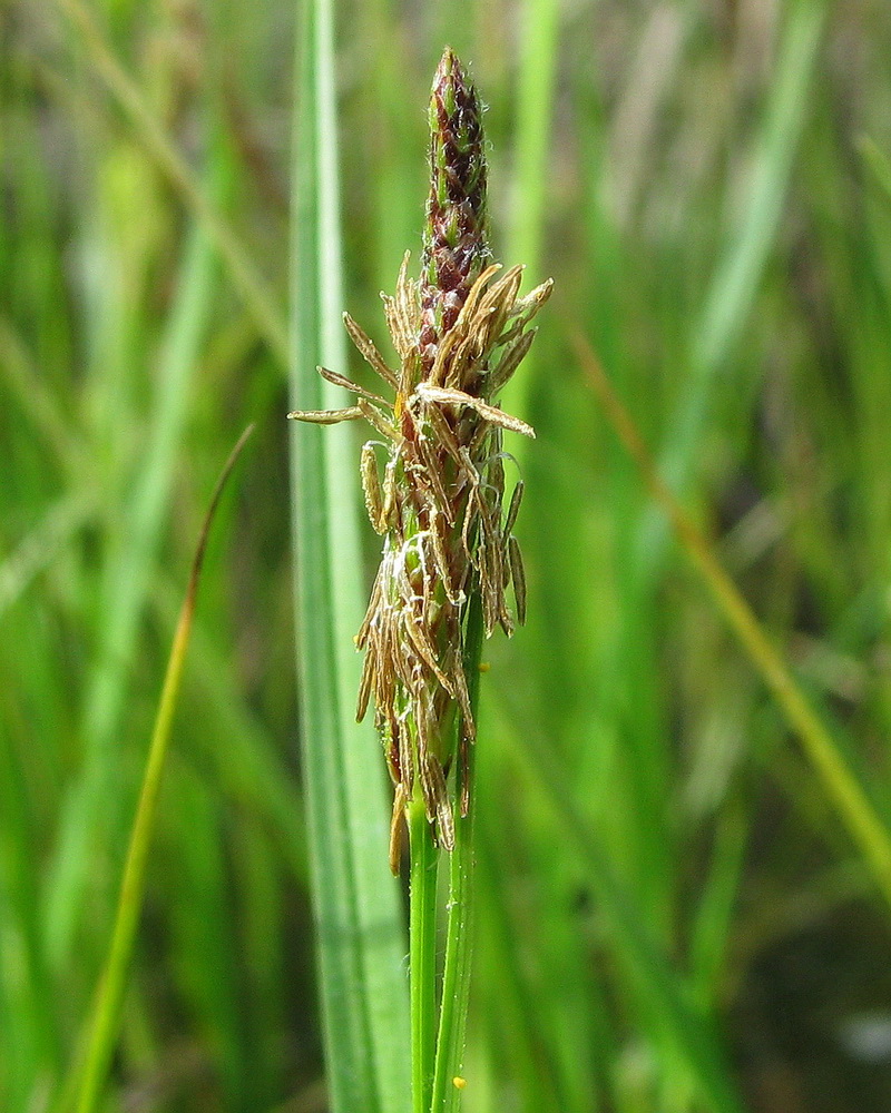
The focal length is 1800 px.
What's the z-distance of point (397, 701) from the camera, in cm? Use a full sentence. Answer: Looking through the camera, point (397, 701) is about 6.7 cm away.
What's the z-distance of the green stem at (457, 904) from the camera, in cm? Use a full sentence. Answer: Looking through the camera, the green stem at (457, 904) is about 6.6 cm away.
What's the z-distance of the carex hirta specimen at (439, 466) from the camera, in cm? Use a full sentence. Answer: Looking through the camera, the carex hirta specimen at (439, 466) is about 6.5 cm away.
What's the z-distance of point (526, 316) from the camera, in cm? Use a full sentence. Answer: Looking through the camera, point (526, 316) is about 6.7 cm away.
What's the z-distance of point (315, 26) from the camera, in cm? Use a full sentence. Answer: Looking through the camera, point (315, 26) is about 9.5 cm away.
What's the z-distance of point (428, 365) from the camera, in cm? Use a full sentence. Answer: Looking through the camera, point (428, 365) is about 6.5 cm away.
